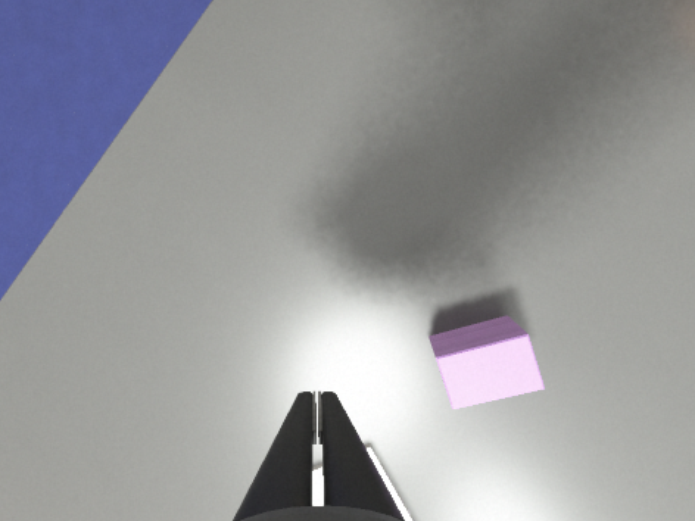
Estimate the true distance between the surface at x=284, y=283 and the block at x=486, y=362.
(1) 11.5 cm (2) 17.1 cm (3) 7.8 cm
1
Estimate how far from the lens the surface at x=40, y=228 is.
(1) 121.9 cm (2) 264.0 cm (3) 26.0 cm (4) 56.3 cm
1
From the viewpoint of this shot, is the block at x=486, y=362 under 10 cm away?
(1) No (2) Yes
1
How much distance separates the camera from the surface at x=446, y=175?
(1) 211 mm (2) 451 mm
1
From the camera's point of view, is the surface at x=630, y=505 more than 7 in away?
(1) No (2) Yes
2
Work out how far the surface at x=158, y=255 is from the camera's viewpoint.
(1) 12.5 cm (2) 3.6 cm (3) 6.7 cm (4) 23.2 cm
4
